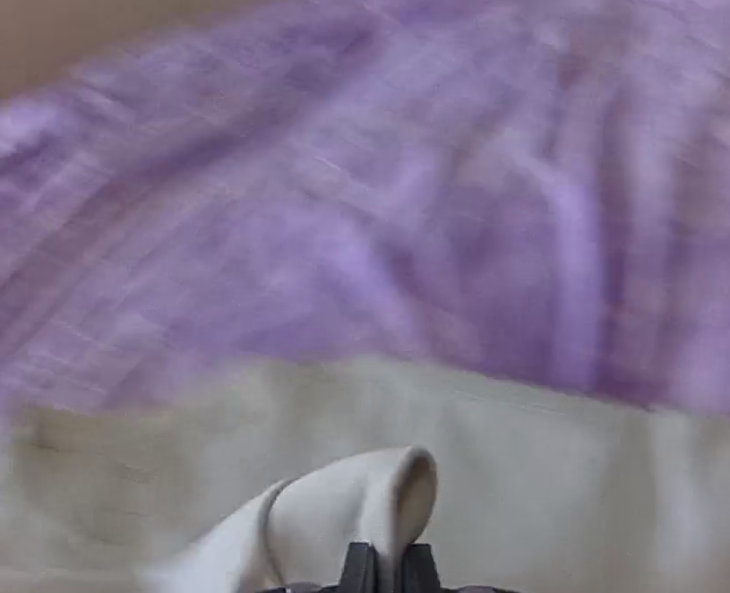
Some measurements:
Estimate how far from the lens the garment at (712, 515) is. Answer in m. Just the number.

0.22

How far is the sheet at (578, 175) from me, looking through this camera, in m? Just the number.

0.41

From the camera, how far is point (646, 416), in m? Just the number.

0.27

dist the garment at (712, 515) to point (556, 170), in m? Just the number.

0.26

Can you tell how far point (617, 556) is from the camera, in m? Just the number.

0.23

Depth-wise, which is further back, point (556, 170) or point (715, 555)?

point (556, 170)

